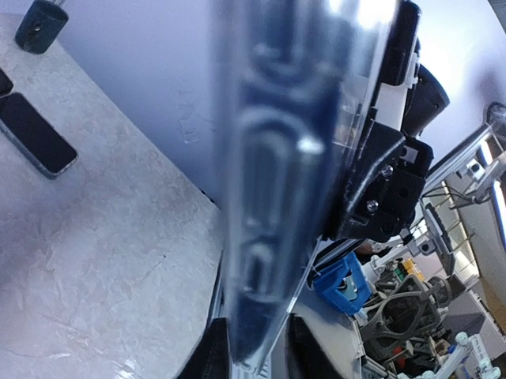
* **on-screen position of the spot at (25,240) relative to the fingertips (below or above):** Above.
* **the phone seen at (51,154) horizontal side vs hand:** Left.
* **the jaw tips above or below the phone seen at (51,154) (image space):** Below.
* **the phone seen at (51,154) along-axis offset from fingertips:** 0.23m.
